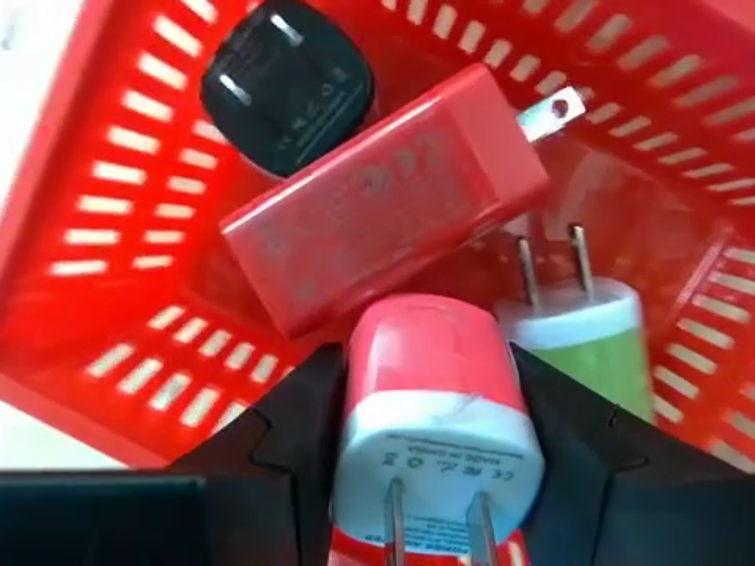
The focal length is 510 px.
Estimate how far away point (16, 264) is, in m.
0.09
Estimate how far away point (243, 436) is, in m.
0.07
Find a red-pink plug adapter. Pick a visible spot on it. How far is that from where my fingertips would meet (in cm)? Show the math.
Where the fingertips would meet: pixel (415, 375), depth ≈ 11.0 cm
Red-pink plug adapter: pixel (439, 461), depth ≈ 7.1 cm
Ahead = object depth - fingertip depth = 7.1 - 11.0 = -3.9 cm
Right of the fingertips ≈ 0.0 cm
Down from the fingertips ≈ 0.5 cm
Straight-line distance = √(ahead² + right² + down²) = √((-3.9)² + 0.0² + 0.5²) = 3.9 cm
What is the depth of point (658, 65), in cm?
9.1
